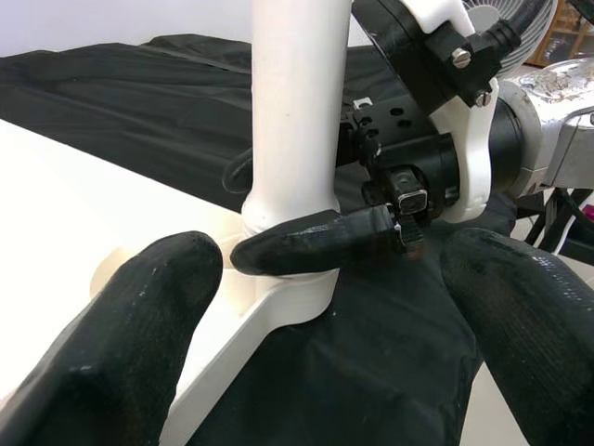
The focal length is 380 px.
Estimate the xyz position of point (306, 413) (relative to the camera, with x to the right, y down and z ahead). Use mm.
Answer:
(2, 82, 162)

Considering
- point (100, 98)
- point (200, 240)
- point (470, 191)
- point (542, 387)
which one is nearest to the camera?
point (542, 387)

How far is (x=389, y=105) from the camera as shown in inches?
6.49

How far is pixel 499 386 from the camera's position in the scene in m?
0.075

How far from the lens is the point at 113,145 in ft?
1.083

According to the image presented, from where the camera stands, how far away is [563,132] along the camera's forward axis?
0.156m

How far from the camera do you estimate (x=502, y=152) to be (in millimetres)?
160

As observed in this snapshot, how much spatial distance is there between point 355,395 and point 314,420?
2.2 cm

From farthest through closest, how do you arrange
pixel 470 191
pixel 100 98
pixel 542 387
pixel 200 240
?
pixel 100 98 > pixel 470 191 > pixel 200 240 > pixel 542 387

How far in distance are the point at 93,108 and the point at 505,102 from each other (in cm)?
38.3

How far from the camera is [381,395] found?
6.66 inches

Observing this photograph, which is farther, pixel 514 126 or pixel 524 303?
pixel 514 126

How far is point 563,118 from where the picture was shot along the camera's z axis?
15.4 centimetres

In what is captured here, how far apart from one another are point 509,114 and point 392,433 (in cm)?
14.5

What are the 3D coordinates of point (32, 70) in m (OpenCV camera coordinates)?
(-0.320, -0.183, 0.441)

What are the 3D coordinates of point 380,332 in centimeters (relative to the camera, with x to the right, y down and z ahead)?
(4.1, 5.6, 19.5)

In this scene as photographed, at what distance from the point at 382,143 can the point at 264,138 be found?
4.7 centimetres

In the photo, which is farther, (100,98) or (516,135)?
(100,98)

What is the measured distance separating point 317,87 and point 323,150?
0.023 metres

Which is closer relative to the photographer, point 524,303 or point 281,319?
point 524,303

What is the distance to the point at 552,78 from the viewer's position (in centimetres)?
16.5

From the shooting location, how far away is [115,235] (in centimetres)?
22.0
